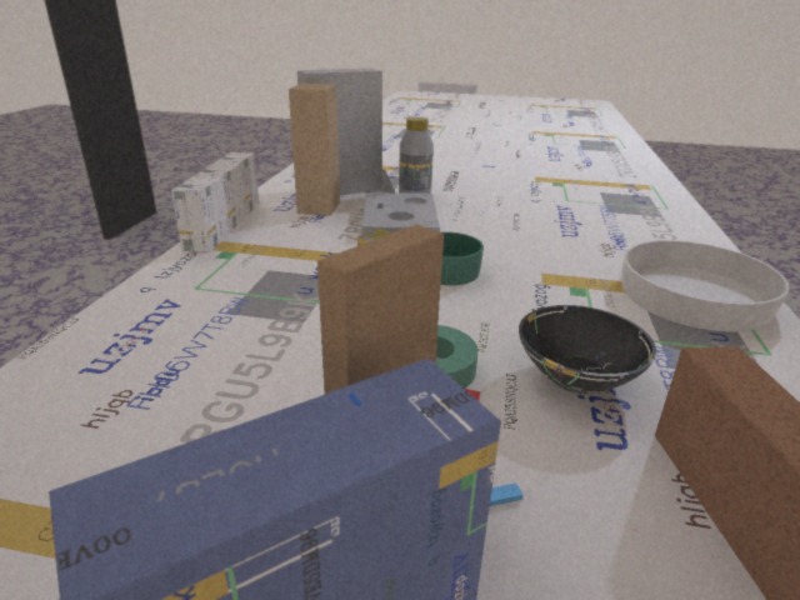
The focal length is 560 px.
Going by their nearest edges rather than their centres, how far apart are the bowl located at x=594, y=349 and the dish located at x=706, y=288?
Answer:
roughly 86 mm
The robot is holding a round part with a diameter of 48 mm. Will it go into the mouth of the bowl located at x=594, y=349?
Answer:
yes
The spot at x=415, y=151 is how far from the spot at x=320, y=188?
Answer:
roughly 139 mm
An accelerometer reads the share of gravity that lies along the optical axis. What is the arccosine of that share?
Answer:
roughly 62°
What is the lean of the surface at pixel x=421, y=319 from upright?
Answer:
roughly 0°
